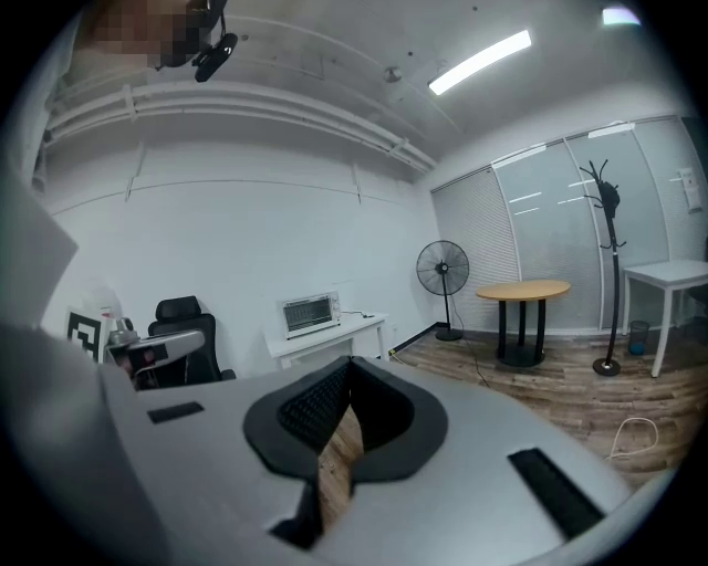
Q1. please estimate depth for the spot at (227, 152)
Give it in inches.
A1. about 46.1 inches

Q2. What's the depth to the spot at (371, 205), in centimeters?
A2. about 207.9 centimeters

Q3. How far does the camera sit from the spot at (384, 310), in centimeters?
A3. about 205.3 centimeters

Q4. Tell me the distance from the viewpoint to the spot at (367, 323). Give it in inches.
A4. about 46.4 inches

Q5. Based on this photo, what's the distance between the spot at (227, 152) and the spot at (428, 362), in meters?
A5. about 3.080 meters

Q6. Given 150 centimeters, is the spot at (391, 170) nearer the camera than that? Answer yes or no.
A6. no

